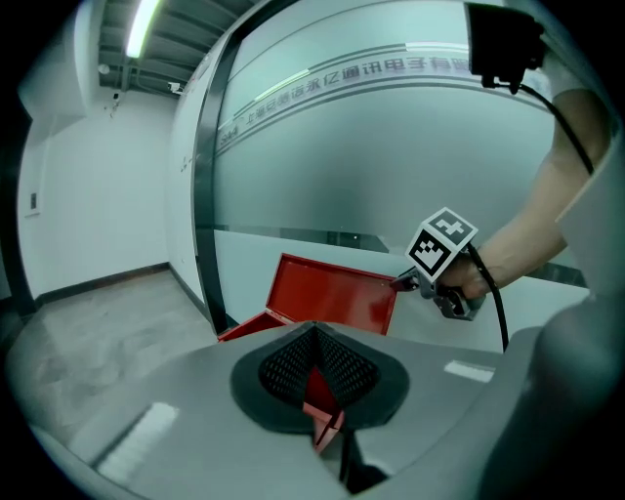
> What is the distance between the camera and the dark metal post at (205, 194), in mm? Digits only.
722
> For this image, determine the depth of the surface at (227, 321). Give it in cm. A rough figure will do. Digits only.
91
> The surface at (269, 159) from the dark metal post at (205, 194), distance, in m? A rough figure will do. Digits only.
0.51
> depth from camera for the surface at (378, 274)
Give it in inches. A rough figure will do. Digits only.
13
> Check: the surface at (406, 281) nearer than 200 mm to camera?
No.
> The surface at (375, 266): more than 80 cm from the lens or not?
No.
